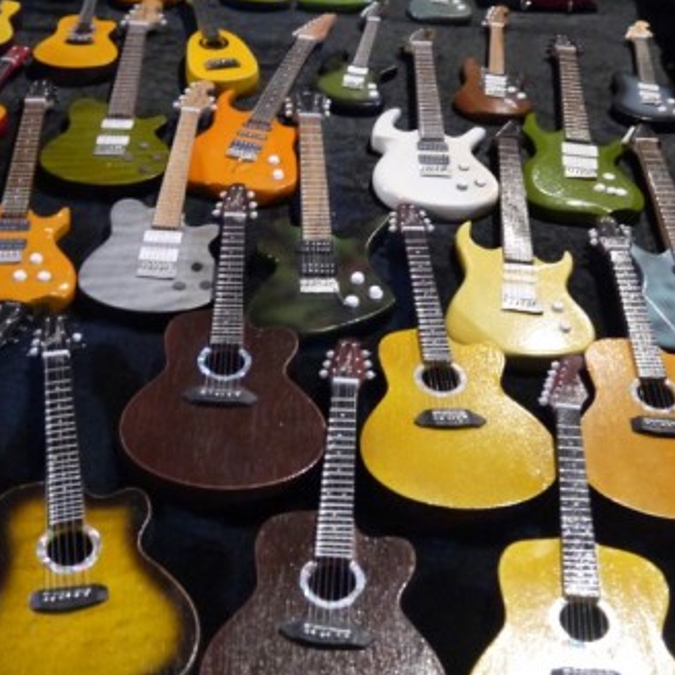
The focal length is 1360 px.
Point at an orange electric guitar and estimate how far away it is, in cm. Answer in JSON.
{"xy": [7, 239], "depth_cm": 78.9}
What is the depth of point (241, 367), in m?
0.697
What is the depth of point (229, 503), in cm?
64.2
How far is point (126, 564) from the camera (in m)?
0.600
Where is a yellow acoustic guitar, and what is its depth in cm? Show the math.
Pixel: (451, 408)
Edges: (394, 210), (484, 511)
Apparent size = sqrt((484 - 394)^2 + (511 - 210)^2) = 314 px
True size: about 15.4 cm
Depth = focal length * true size / apparent size = 1360 * 15.4 / 314 = 66.7 cm
